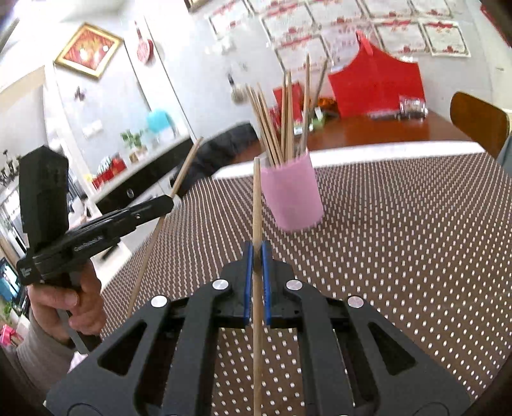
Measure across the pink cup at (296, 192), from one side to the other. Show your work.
Real span ≈ 7.9 cm
Edge pixels: (265, 201), (317, 186)
Span in the image = √((317 − 265)² + (201 − 186)²) = 54 px
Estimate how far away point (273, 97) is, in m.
1.01
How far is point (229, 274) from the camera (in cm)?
9.1
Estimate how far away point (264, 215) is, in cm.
36.3
